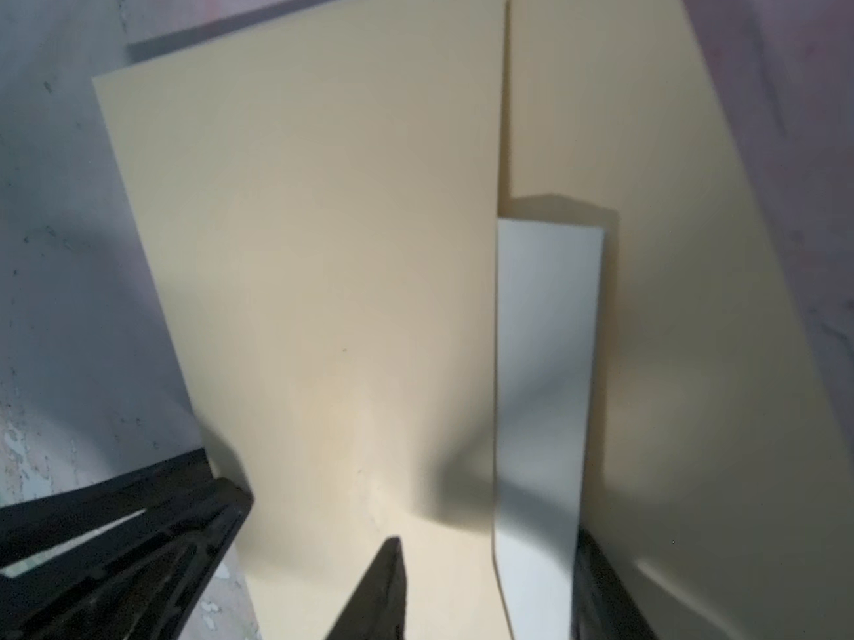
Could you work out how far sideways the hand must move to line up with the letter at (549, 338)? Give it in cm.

right by 1.4 cm

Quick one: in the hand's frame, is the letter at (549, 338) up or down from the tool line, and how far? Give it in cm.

up by 4.6 cm

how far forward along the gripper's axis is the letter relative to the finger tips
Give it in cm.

0.9 cm

